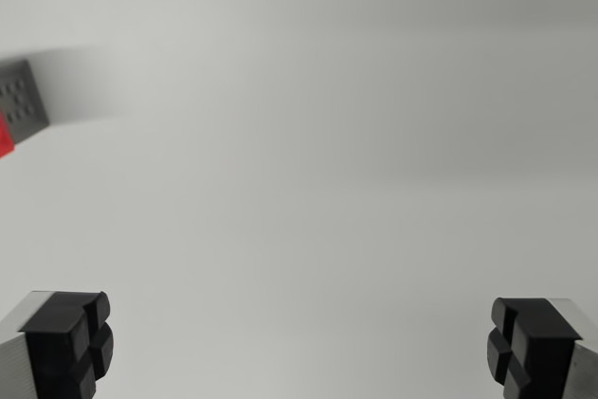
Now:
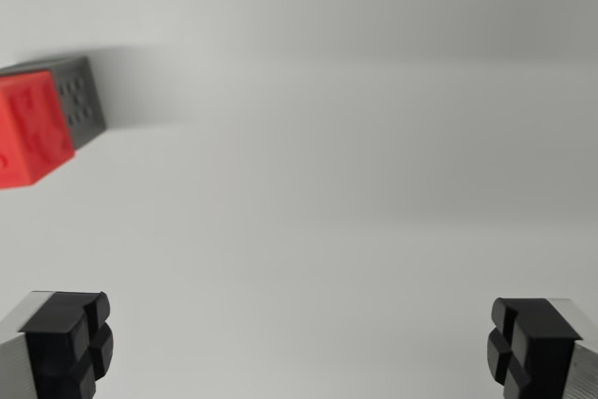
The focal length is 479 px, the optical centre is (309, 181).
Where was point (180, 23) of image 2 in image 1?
[109, 25]
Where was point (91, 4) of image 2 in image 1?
[27, 11]
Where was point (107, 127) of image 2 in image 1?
[50, 122]
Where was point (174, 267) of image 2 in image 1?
[124, 250]
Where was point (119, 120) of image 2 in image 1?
[63, 116]
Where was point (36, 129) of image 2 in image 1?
out of view
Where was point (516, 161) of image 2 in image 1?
[429, 140]
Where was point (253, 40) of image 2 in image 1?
[177, 38]
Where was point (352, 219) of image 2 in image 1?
[283, 199]
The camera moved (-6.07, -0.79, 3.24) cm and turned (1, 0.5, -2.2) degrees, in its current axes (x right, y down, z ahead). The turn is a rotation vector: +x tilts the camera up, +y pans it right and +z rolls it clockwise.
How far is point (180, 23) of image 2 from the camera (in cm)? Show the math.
Same point in image 1: (109, 25)
Lens distortion: small
Corrected for the turn = (109, 25) rotated by (-1, -0.5, 2.2) degrees = (111, 26)
Disparity in x = 111 - 180 = -69 px
Pixels from centre = 111 - 309 = -198 px
Depth = (focal length * move right - pixels from centre * move ahead) / disparity = (479 * (-6.07) - (-198) * 3.24) / (-69) = (-2907.53 - (-641.52)) / (-69) = -2266.01 / (-69) = 32.8 cm
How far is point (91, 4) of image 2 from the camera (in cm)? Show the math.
Same point in image 1: (27, 11)
Lens distortion: small
Corrected for the turn = (27, 11) rotated by (-1, -0.5, 2.2) degrees = (30, 9)
Disparity in x = 30 - 91 = -61 px
Pixels from centre = 30 - 309 = -279 px
Depth = (focal length * move right - pixels from centre * move ahead) / disparity = (479 * (-6.07) - (-279) * 3.24) / (-61) = (-2907.53 - (-903.96)) / (-61) = -2003.57 / (-61) = 32.8 cm
